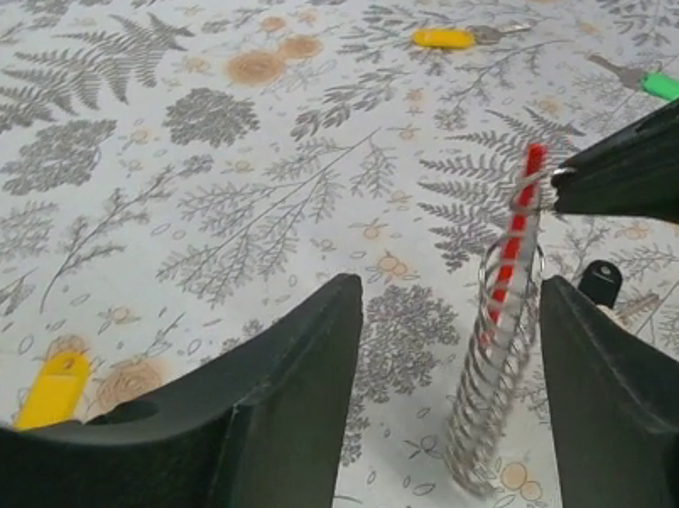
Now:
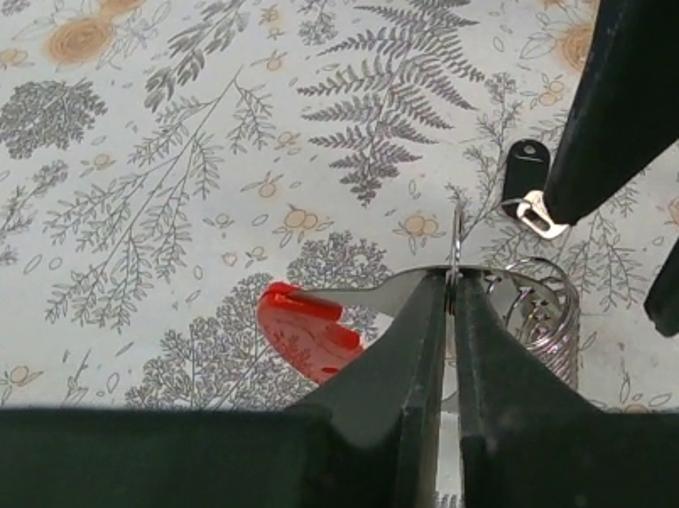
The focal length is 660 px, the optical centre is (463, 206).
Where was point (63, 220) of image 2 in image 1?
[196, 202]
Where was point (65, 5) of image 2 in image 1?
[251, 39]
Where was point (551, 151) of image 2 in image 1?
[624, 277]
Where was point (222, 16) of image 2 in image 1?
[374, 84]
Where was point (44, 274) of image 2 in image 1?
[167, 240]
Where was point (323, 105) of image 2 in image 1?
[438, 179]
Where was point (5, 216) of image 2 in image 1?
[151, 185]
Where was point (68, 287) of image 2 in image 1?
[182, 257]
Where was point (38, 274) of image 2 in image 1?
[161, 238]
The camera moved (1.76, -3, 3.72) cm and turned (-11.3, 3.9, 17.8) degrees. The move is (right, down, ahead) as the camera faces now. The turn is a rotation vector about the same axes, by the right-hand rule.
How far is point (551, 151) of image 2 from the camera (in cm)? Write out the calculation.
Same point in image 1: (624, 277)
Lens distortion: small
With the camera's turn undone = (624, 277) rotated by (11.3, -3.9, -17.8) degrees = (572, 103)
Parallax in y = 103 - 151 = -48 px
Pixels from centre = 103 - 206 = -103 px
Depth = (focal length · move down - pixels from centre · move ahead) / parallax = (660 · (-3) - (-103) · 3.72) / (-48) = (-1980 - (-383.16)) / (-48) = -1596.84 / (-48) = 33.3 cm
